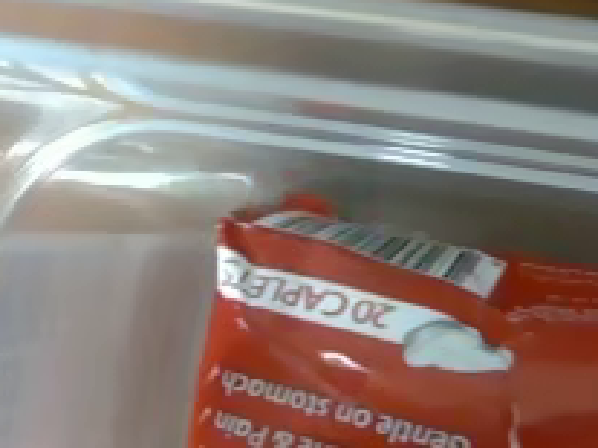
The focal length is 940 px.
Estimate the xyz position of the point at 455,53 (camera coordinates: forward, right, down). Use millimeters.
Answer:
(143, 24, -26)

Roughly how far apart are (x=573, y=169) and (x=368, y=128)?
0.03m

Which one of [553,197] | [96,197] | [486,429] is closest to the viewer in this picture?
[486,429]

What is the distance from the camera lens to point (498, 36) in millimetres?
142

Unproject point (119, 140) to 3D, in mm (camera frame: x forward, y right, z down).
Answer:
(159, -29, -14)

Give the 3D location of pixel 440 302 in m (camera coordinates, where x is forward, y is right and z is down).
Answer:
(0.099, 0.015, 0.008)

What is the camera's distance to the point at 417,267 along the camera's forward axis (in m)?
0.10

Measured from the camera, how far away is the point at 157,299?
0.512ft

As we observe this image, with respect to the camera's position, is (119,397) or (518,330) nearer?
(518,330)

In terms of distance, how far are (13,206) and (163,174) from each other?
1.13 inches

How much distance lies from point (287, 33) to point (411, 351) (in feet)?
0.23

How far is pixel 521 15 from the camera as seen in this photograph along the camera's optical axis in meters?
0.14

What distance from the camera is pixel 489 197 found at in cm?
14.2

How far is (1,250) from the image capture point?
0.17m

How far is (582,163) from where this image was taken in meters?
0.14

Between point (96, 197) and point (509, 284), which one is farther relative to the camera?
point (96, 197)

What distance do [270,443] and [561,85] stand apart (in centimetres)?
7.5

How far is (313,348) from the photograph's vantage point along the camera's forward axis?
98 mm

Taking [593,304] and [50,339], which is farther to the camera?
[50,339]

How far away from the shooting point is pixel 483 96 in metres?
0.14

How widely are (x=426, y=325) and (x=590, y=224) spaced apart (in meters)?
0.05

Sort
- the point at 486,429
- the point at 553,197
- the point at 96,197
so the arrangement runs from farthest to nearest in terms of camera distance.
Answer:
the point at 96,197 > the point at 553,197 > the point at 486,429

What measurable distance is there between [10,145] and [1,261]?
20mm
